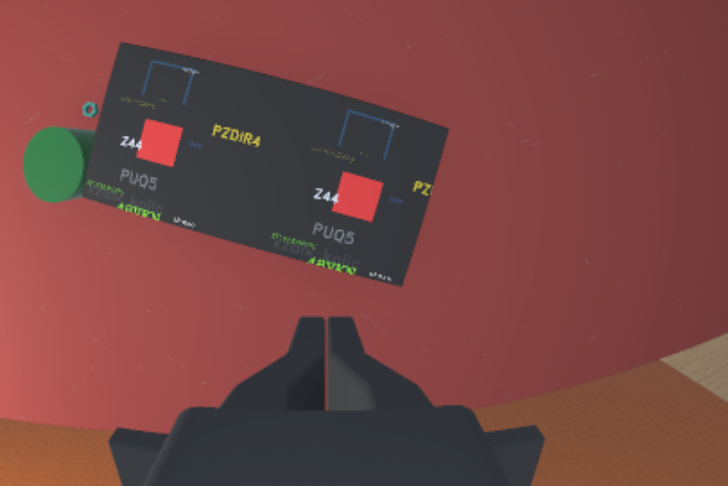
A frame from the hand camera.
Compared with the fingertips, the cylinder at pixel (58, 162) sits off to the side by 6.1 inches left.
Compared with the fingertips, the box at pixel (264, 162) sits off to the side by 1.2 inches left.
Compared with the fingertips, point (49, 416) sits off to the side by 9.2 inches left.
